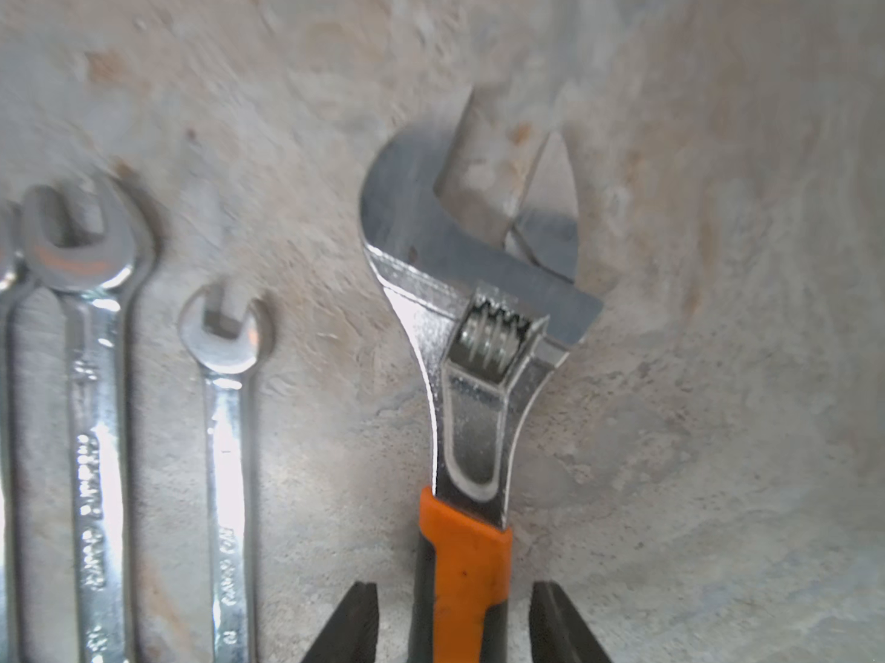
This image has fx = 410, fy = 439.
fingertip-to-adjustable wrench at pixel <474, 336> distance ... 5.6 cm
